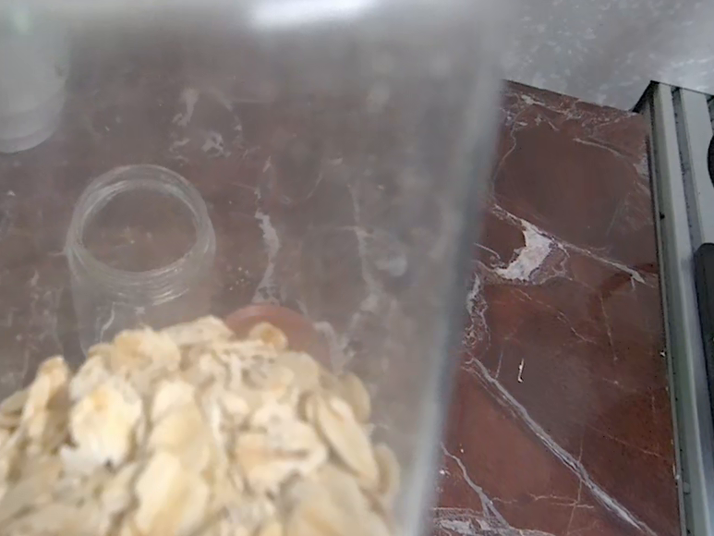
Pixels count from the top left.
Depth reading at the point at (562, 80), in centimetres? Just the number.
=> 71.6
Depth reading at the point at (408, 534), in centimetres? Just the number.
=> 35.1
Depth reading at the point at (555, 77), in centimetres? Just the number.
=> 71.5
